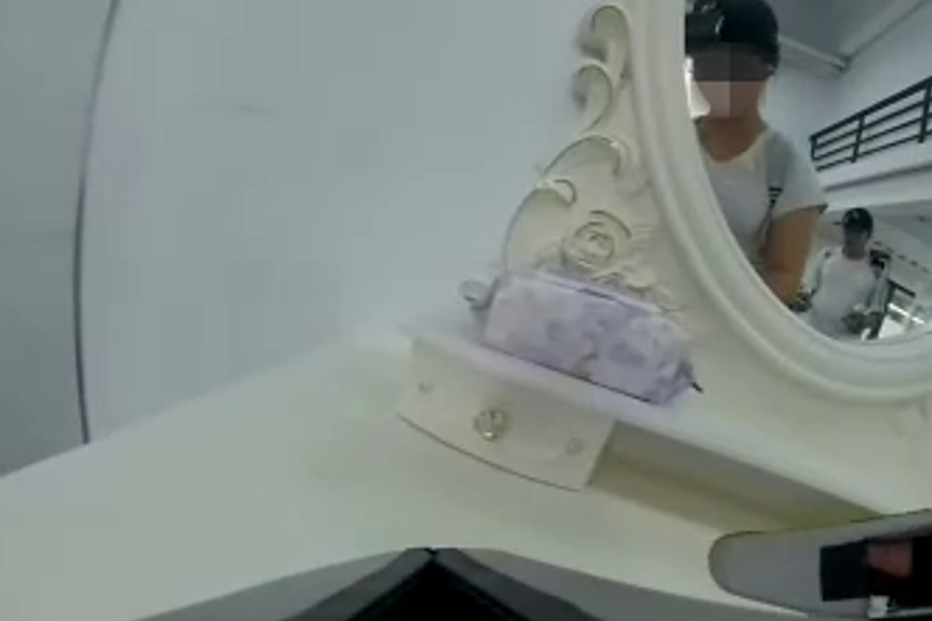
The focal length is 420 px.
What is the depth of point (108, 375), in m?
0.775
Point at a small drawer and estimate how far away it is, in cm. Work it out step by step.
Location: (512, 434)
Opposite edges: (408, 385), (596, 459)
Span in pixels = √((596 - 408)² + (459 - 385)²) = 202 px
Physical span ≈ 16.1 cm
Distance = focal length × physical span / span in pixels = 420 × 16.1 / 202 = 33.5 cm
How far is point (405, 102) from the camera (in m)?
0.430
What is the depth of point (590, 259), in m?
0.361
